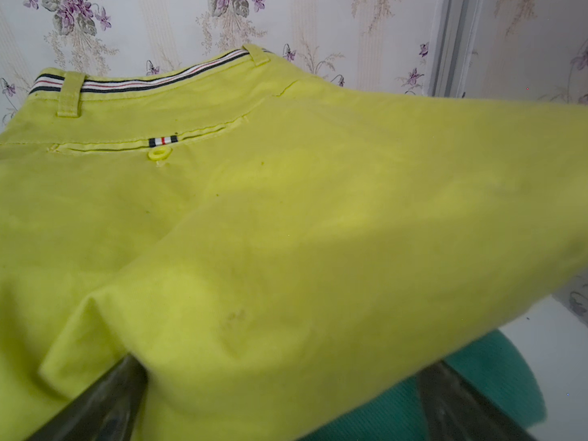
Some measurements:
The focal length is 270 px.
<question>how far sideways is the striped waistband at (x=48, y=82) from the tool tip
In millimeters, please.</question>
<answer>Left: 203 millimeters</answer>
<question>How far forward until the jaws are level with the striped waistband at (x=48, y=82) in millimeters?</question>
<answer>197 millimeters</answer>
